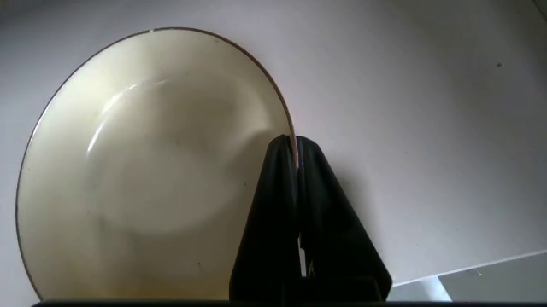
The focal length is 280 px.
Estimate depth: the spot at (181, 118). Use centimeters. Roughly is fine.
About 17 centimeters from the camera.

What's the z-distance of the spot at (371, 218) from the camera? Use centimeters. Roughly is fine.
13 centimeters.

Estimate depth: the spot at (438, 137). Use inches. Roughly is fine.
About 5 inches.

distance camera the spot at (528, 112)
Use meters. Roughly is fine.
Roughly 0.13 meters from the viewpoint.

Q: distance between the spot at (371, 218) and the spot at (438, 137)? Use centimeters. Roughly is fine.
5 centimeters or so.

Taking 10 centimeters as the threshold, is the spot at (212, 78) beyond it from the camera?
Yes

